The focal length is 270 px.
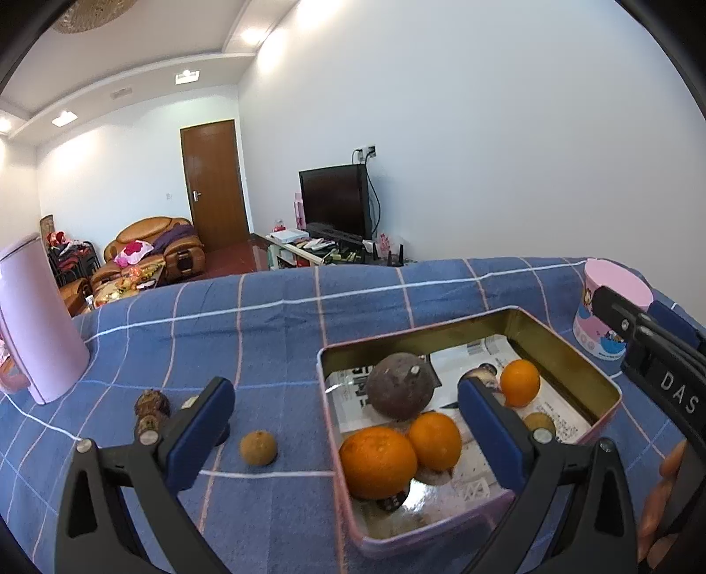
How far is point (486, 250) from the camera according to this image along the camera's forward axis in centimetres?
105.6

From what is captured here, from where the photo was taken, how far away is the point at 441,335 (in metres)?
0.229

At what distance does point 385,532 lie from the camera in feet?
0.366

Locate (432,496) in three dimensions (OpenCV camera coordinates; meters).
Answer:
(0.054, 0.119, 0.129)

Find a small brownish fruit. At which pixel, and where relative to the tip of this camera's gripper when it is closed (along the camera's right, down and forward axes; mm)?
(539, 422), offset (133, 47, 5)

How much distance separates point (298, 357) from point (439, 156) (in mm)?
1212

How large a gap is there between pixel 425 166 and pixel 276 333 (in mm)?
1232

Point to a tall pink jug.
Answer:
(39,326)

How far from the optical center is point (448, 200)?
1.133 m

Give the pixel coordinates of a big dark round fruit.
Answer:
(399, 387)

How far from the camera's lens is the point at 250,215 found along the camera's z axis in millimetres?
3951

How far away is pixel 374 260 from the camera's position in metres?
1.377

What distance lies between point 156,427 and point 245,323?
144 mm

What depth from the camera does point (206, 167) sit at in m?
3.365

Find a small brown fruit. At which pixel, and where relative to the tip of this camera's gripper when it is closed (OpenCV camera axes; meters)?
(258,447), offset (-0.057, 0.062, 0.024)

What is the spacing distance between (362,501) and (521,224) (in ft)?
3.596

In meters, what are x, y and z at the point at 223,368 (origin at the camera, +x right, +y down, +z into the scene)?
(-0.124, 0.067, 0.249)

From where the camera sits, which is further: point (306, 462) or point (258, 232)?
point (258, 232)

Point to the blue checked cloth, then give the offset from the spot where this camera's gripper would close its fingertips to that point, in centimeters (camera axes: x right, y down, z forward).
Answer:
[274, 318], offset (-7.3, -1.8, 14.3)

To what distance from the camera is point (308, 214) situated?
1.999 meters

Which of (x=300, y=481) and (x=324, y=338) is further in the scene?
(x=324, y=338)

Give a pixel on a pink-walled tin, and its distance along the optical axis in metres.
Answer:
[569,353], 0.164 metres

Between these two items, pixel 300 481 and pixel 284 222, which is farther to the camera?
pixel 284 222
